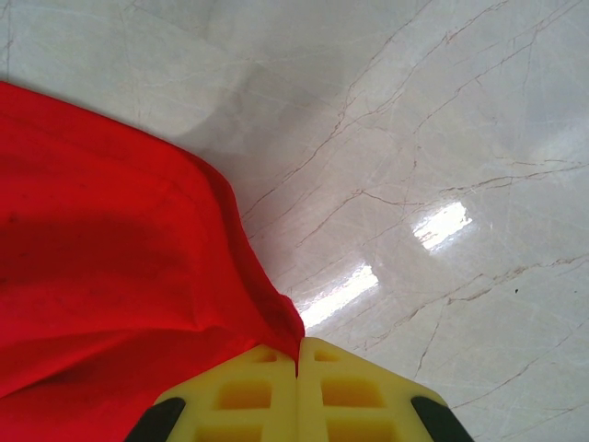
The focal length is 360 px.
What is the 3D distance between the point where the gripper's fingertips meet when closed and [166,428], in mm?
43

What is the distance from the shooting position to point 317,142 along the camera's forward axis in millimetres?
147

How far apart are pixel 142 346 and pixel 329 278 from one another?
0.309 ft

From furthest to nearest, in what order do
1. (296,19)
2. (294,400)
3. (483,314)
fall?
(483,314) → (296,19) → (294,400)

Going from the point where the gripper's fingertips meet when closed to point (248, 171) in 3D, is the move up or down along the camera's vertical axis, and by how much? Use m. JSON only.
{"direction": "up", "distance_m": 0.056}

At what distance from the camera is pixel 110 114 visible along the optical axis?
5.71 inches

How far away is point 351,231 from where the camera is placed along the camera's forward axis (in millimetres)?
160

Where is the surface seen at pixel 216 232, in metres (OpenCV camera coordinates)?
(-0.029, 0.004, 0.145)

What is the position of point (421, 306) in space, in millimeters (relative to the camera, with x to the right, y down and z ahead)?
(63, 40, 173)

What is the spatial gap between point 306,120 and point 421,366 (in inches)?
5.43

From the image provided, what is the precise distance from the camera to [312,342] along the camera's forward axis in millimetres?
87

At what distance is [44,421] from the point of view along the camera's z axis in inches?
6.99

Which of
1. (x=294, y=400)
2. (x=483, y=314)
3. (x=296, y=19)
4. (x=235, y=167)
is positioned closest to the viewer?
(x=294, y=400)

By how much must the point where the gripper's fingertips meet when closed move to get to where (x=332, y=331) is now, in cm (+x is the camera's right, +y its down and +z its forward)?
(2.0, 1.9, 8.7)

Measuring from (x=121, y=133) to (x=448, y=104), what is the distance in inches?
5.11

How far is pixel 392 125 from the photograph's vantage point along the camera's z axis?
143 mm

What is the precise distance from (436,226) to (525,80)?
0.065 metres

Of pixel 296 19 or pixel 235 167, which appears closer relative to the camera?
pixel 296 19

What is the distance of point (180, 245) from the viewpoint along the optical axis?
0.157 m

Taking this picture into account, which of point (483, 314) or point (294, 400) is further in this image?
point (483, 314)

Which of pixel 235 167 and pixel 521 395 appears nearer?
pixel 235 167

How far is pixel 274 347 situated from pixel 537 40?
14.2 centimetres

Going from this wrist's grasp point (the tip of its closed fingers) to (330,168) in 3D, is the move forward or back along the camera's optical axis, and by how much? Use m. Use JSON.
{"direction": "forward", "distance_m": 0.057}

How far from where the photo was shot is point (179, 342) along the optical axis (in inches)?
6.70

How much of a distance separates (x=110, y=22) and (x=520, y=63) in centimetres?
15.3

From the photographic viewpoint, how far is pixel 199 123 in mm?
145

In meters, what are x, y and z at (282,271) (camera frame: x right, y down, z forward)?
(-0.003, 0.023, 0.168)
